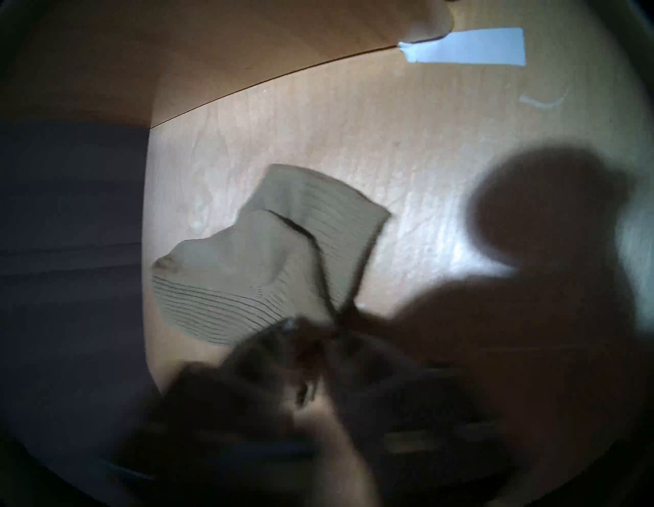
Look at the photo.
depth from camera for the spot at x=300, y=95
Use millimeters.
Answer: About 116 mm
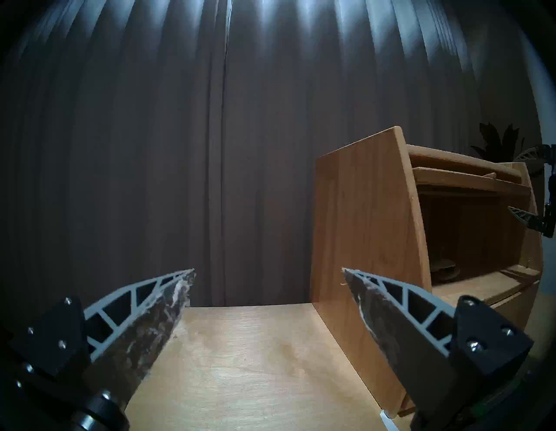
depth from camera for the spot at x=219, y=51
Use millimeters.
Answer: About 959 mm
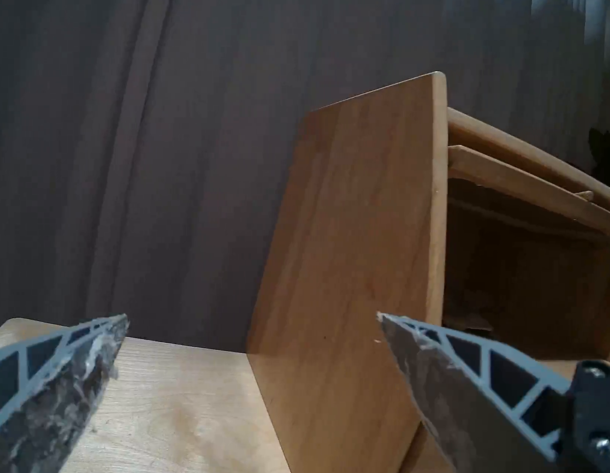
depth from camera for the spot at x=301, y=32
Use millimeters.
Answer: About 1048 mm
